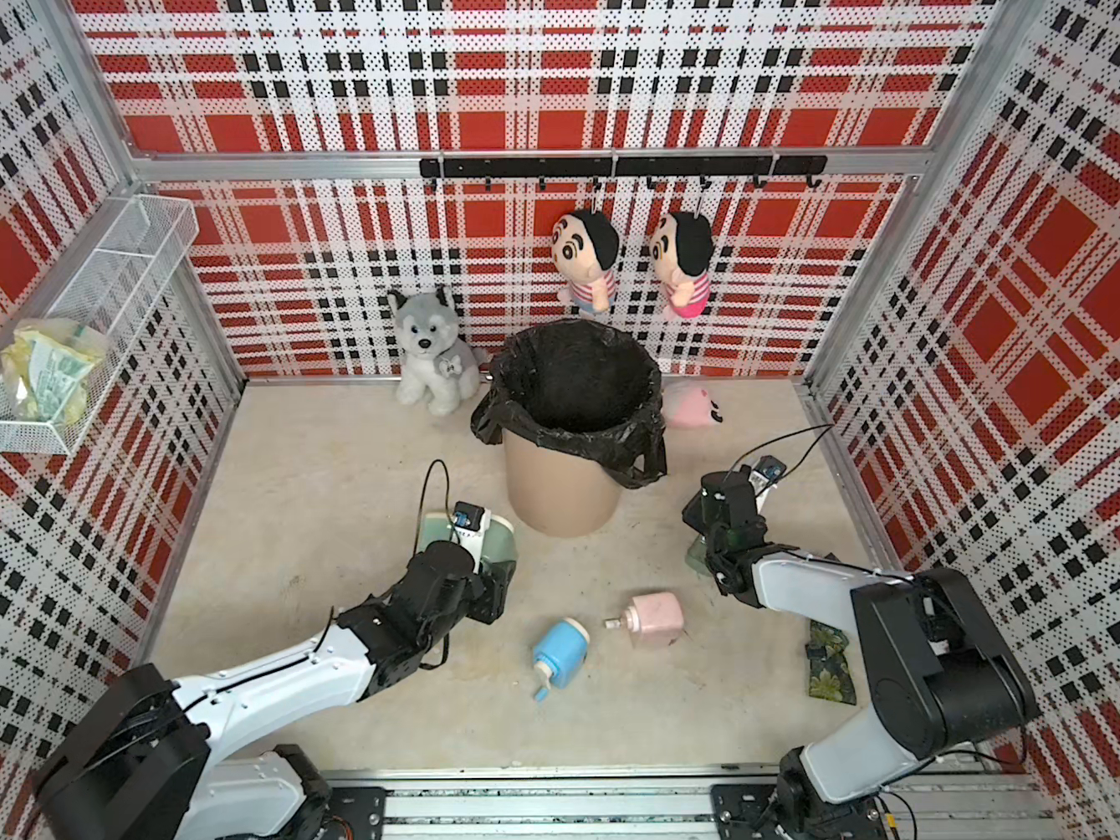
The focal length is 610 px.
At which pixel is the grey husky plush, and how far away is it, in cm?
(440, 369), 111.0 cm
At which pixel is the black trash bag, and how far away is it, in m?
(579, 384), 0.988 m
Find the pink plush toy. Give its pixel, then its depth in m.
(693, 408), 1.096 m
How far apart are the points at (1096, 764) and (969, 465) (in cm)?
37.7
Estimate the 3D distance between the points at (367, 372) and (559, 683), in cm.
74.9
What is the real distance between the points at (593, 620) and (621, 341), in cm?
41.6
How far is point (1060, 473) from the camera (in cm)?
73.6
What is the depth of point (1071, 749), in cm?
72.6
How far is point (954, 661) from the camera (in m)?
0.482
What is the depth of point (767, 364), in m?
1.261
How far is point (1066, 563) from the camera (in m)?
0.729
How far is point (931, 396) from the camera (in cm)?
95.3
